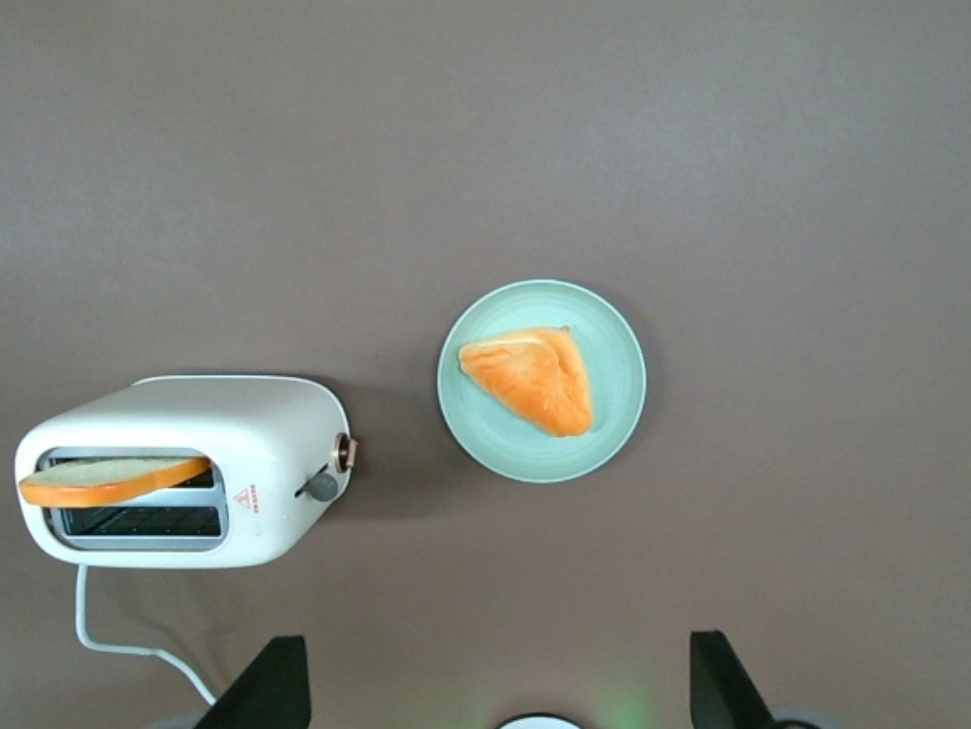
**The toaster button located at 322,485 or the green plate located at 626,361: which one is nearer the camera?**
the toaster button

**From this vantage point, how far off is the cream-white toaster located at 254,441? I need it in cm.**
50.0cm

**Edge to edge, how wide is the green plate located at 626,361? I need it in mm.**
201mm

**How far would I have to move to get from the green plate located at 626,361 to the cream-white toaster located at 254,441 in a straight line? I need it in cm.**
33.4cm

